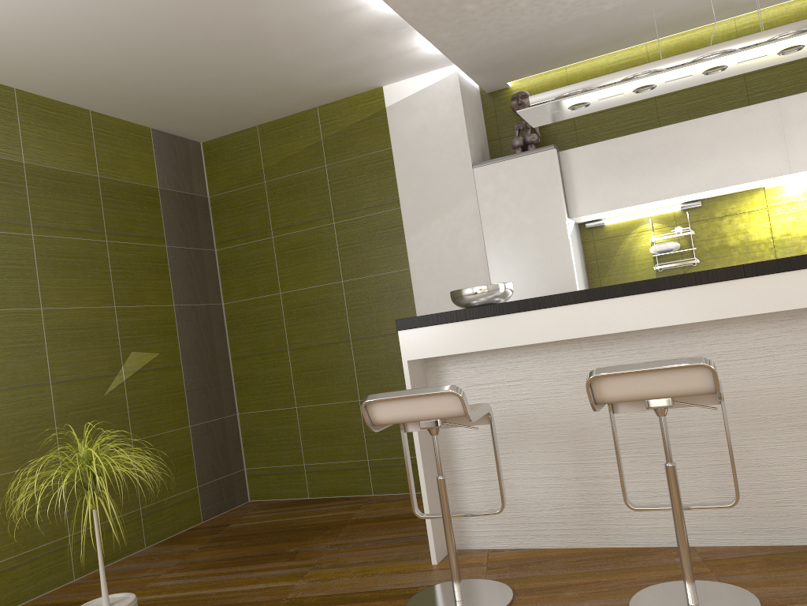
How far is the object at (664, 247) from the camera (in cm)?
439.8
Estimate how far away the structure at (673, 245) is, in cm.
441.0
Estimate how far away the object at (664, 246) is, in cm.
439.9
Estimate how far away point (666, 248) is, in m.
4.37
